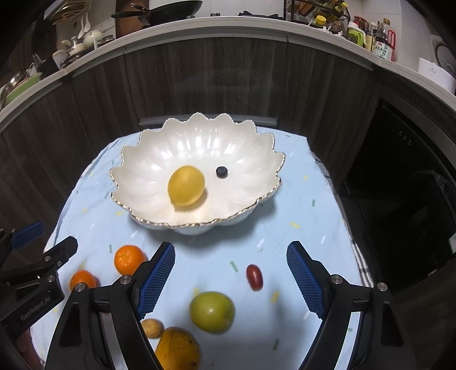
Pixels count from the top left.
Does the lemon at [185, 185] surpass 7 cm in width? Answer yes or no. No.
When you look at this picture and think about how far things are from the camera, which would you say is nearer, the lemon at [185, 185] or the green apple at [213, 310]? The green apple.
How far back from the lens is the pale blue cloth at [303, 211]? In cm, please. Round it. Around 26 cm.
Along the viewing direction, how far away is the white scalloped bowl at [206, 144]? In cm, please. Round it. Around 36 cm.
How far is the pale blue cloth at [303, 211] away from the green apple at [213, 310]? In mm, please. Around 199 mm.
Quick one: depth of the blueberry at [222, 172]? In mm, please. Around 302 mm.
